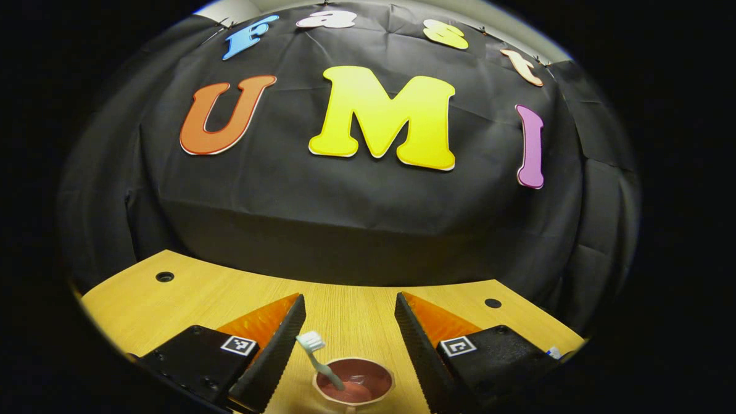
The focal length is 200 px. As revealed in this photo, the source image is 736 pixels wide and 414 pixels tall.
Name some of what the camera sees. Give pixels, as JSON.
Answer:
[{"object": "cup", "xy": [354, 383]}]

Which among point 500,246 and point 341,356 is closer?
point 341,356

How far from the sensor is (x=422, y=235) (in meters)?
0.43

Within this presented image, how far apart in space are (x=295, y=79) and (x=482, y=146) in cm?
53.5

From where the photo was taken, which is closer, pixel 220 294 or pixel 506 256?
pixel 220 294

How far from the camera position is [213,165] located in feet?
1.16

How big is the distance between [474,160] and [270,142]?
502 millimetres

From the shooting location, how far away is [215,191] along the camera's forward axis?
1.165 feet

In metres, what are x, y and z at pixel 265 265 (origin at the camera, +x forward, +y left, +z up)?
(0.395, 0.237, -0.153)

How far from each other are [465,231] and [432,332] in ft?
1.40

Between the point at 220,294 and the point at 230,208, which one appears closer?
the point at 220,294

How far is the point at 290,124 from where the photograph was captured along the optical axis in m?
0.39

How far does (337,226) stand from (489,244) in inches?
16.61

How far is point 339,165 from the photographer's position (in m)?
0.41

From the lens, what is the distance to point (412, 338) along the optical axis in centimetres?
9.0

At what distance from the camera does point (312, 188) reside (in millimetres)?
395

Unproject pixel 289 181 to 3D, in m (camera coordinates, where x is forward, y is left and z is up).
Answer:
(0.388, 0.165, 0.063)

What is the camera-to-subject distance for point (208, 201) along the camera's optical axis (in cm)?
35.1
